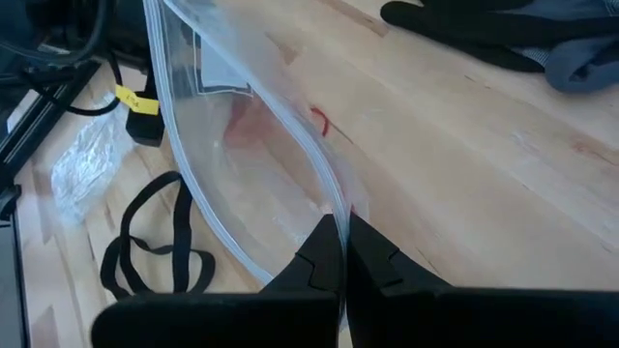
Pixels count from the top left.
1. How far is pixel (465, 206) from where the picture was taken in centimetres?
about 20.1 cm
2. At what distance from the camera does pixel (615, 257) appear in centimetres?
about 16.1 cm
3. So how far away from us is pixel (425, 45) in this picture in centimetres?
about 24.7 cm
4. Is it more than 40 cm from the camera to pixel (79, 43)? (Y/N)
N
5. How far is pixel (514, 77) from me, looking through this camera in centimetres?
about 20.8 cm
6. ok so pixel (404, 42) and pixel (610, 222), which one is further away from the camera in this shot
pixel (404, 42)
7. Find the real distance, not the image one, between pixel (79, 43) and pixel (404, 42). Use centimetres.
about 25.9 cm
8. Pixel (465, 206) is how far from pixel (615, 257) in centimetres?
about 7.3 cm
